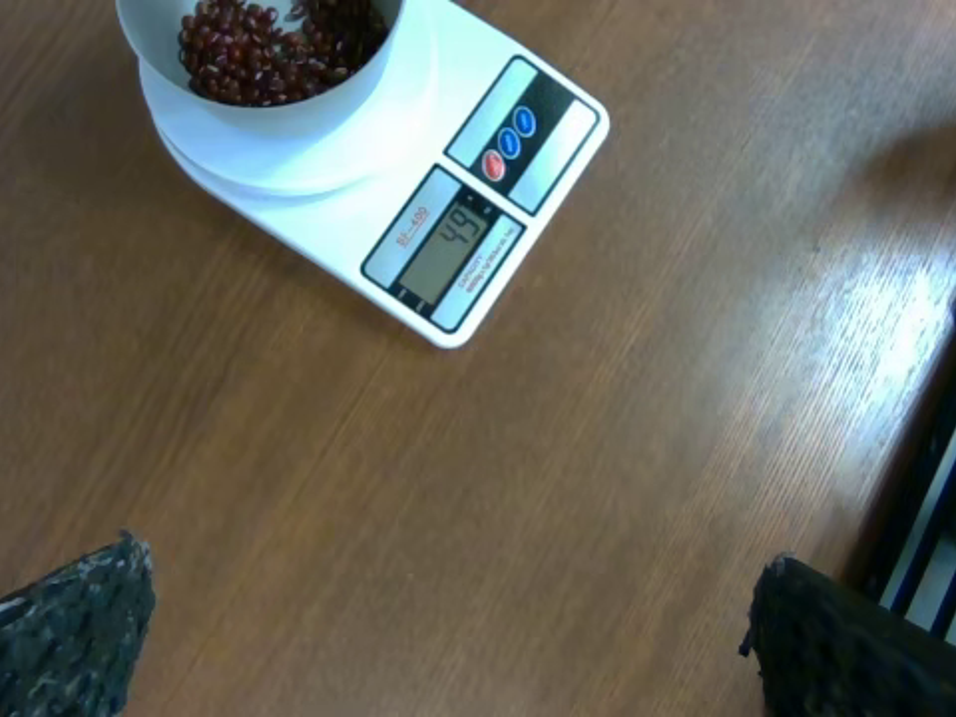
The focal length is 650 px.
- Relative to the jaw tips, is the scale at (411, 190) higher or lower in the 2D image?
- Higher
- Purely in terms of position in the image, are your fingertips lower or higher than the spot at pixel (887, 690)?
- Higher
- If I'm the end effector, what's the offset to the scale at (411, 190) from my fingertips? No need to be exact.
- Left by 3cm; up by 1cm; forward by 25cm
